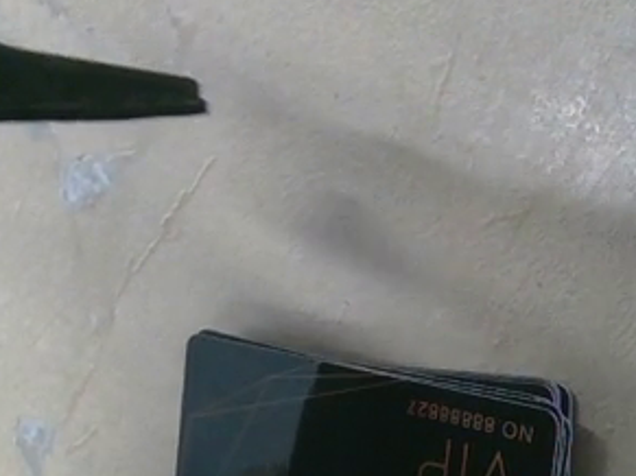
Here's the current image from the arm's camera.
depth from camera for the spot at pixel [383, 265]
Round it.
roughly 18 centimeters
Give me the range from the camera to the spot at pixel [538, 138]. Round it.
roughly 16 centimeters
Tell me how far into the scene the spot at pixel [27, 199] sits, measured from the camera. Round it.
roughly 26 centimeters
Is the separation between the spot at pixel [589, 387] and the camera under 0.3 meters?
yes
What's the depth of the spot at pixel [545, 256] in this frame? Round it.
roughly 16 centimeters
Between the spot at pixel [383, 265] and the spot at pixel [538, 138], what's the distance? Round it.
roughly 4 centimeters
